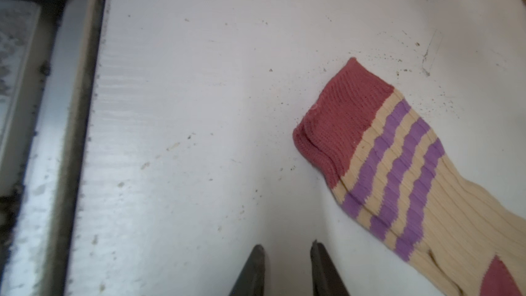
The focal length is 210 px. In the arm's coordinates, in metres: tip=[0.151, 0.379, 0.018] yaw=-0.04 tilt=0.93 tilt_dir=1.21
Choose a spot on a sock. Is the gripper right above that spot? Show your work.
Sock: at (503, 269)
Spot straight below the gripper: (277, 254)
Offset right in the picture ≈ 0.163 m
Offset up in the picture ≈ -0.016 m
Picture right, in the arm's axes = (cos(yaw), sin(yaw)) = (cos(-0.04), sin(-0.04)) = (0.999, -0.040)
Picture up, in the arm's axes = (-sin(yaw), cos(yaw)) = (0.040, 0.999)
Move = offset right × picture right + offset up × picture up = 0.163 × (0.999, -0.040) + (-0.016) × (0.040, 0.999) = (0.162, -0.023) m
Goal = tip + move = (0.151, 0.379) + (0.162, -0.023) = (0.313, 0.356) m
Length of the move = √(0.162² + (-0.023)²) = 0.164 m
Lined up (within 0.02 m)? 0.164 ≥ 0.02, so no
